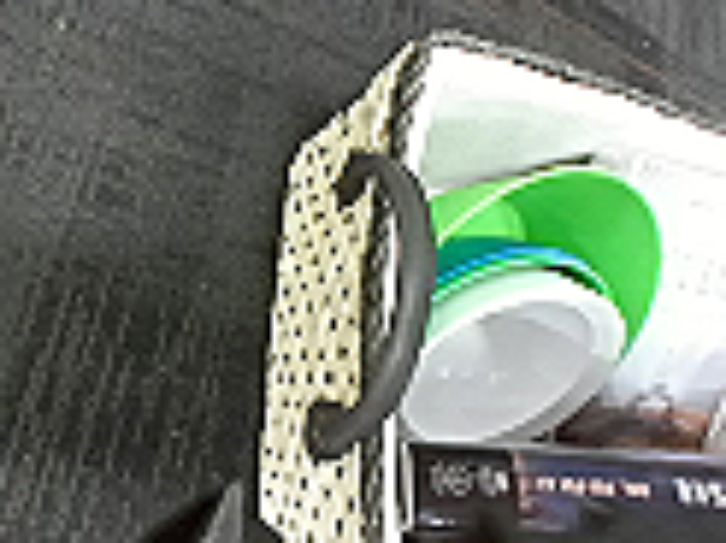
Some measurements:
Report the depth value at the basket seen at column 303, row 327. Give it in cm. Leave out the unit.
=> 31.9
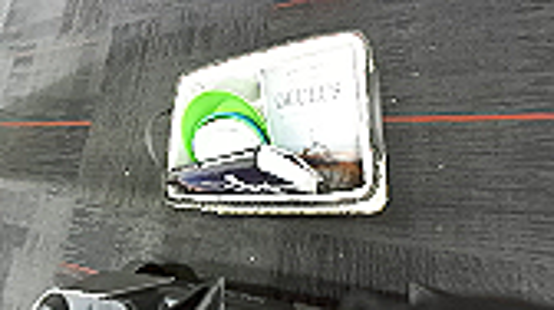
Report the depth value at the point at column 417, row 156. Give it in cm. Leave out the unit.
=> 55.3
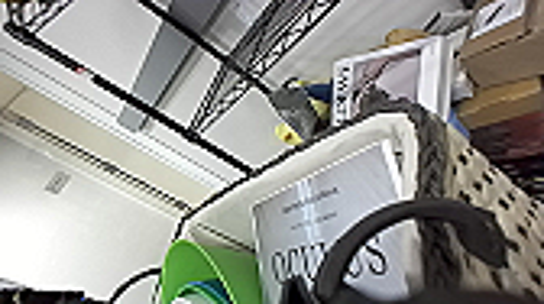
Report the depth value at the point at column 484, row 59. Give it in cm. Leave out the unit.
=> 48.8
